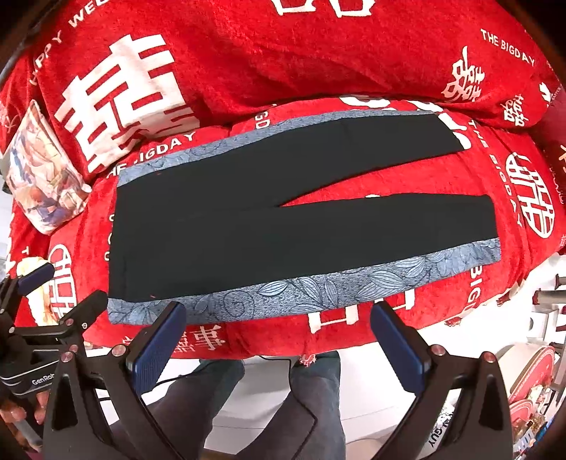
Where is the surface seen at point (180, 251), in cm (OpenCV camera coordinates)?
(-16.5, 1.7, 34.8)

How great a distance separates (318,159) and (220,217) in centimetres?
19.7

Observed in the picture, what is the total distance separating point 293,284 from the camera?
31.8 cm

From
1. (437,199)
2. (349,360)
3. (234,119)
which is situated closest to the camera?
(437,199)

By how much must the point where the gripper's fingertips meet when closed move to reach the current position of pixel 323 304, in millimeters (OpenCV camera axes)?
(68, 57, 179)

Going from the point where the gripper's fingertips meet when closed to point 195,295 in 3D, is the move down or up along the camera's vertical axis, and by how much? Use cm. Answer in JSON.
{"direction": "down", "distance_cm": 5.0}

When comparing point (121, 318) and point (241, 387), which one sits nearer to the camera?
point (121, 318)

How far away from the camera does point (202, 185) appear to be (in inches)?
15.17

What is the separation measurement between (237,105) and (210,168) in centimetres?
16.2

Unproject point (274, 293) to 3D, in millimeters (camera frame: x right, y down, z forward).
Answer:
(-4, 77, 321)

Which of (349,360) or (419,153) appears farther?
(349,360)

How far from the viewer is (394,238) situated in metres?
0.307

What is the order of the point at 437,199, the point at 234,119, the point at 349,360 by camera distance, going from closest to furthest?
the point at 437,199
the point at 234,119
the point at 349,360

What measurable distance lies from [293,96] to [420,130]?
29.3cm

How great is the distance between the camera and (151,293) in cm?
33.3

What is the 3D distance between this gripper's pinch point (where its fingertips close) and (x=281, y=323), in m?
0.222

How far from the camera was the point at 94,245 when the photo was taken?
38.7cm

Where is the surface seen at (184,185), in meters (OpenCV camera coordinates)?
(-0.180, -0.108, 0.390)

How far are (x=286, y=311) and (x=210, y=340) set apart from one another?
0.158 meters

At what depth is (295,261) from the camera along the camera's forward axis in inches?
12.67

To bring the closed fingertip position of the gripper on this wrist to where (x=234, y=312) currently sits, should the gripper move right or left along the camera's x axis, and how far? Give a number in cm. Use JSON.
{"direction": "left", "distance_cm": 6.8}

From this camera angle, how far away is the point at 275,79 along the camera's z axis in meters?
0.353

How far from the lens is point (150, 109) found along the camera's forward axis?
0.337m

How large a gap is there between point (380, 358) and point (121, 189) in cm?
98.1

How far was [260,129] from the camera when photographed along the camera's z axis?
0.412 meters

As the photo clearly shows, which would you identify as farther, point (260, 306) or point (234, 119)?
point (234, 119)

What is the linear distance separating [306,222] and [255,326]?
186 millimetres
